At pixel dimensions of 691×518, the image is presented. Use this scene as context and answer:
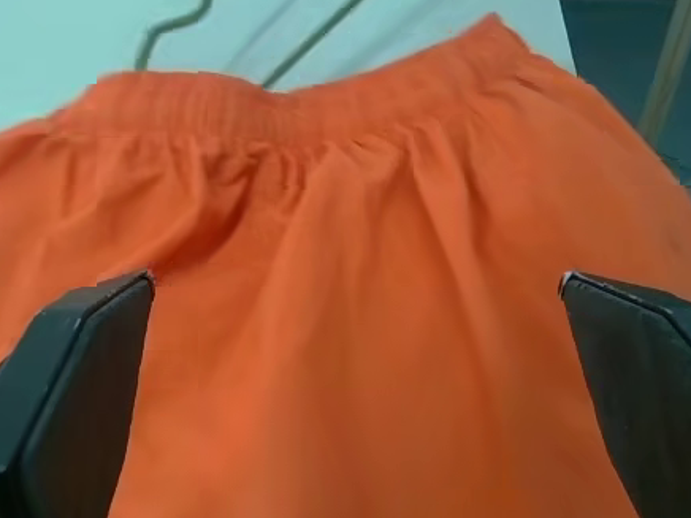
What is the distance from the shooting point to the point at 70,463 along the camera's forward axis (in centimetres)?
6.6

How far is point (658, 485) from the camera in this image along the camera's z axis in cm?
8.1

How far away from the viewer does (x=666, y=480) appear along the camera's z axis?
0.079 m

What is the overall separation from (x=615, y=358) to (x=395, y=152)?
5.12 inches

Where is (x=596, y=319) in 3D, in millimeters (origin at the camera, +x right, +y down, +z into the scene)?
(38, 9, 99)

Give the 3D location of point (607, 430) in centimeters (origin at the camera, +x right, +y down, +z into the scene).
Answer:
(3.8, 2.5, 9.4)

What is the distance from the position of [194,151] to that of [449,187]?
0.086 meters

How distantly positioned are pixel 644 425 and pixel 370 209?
12.3cm

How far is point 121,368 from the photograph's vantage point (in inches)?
3.26

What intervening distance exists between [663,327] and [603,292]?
17 millimetres

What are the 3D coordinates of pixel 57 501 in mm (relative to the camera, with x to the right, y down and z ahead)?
(-30, 26, 64)

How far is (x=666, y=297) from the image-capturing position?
89 mm

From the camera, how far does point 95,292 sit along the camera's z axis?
0.087 metres

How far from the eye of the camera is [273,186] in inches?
8.24

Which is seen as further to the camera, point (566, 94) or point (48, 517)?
point (566, 94)

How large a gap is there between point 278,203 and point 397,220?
0.039 meters

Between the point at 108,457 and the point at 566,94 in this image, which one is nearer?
the point at 108,457

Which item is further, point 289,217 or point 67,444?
point 289,217

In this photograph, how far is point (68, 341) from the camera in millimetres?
71

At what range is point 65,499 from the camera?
6.6 cm
